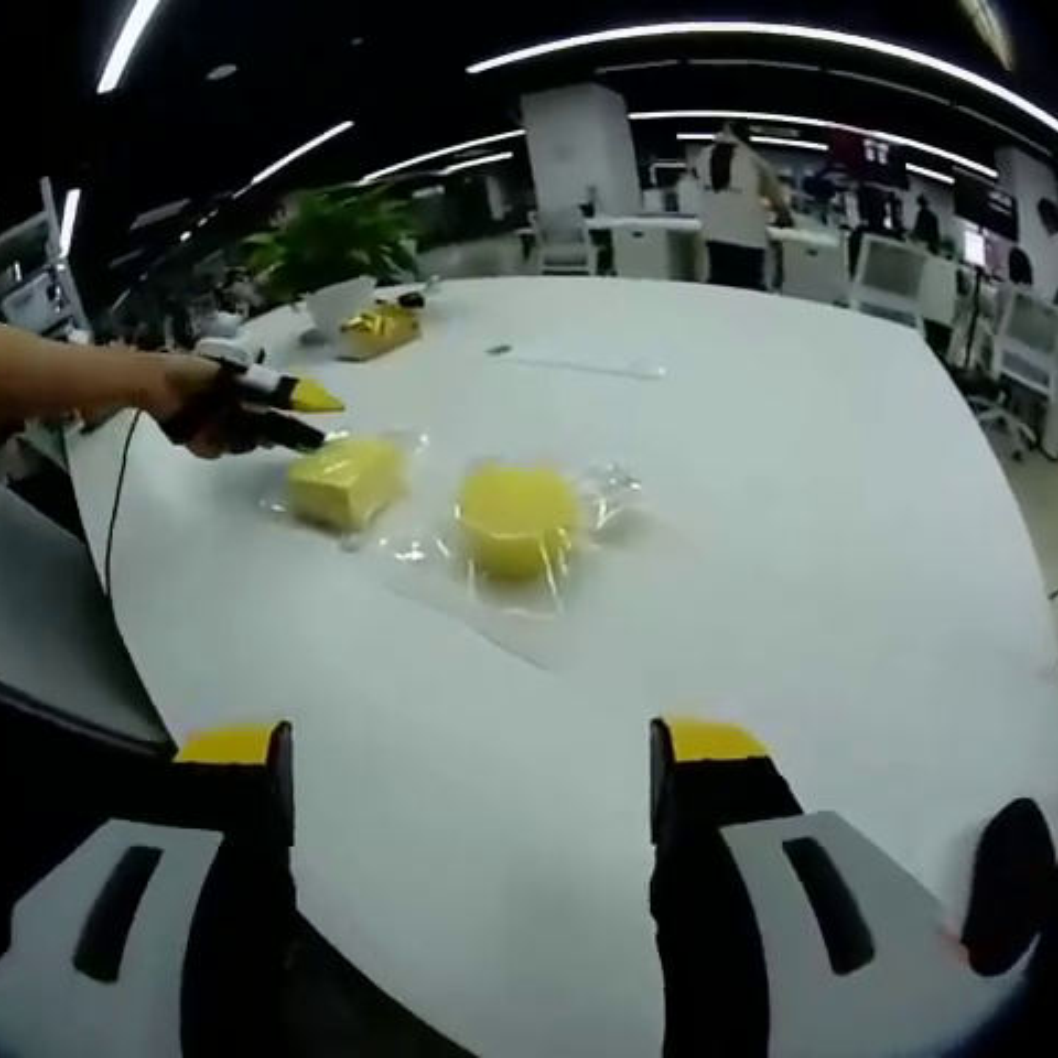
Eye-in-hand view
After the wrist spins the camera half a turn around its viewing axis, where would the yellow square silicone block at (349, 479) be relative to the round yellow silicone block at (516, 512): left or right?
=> Right.
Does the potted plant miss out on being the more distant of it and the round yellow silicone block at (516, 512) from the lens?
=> No.
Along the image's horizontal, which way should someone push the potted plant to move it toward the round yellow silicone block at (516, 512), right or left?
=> Right.
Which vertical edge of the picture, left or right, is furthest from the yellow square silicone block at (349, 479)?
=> Right.
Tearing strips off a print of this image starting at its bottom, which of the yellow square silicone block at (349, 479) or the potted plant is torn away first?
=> The yellow square silicone block.
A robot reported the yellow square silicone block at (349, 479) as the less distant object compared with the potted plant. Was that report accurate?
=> Yes.
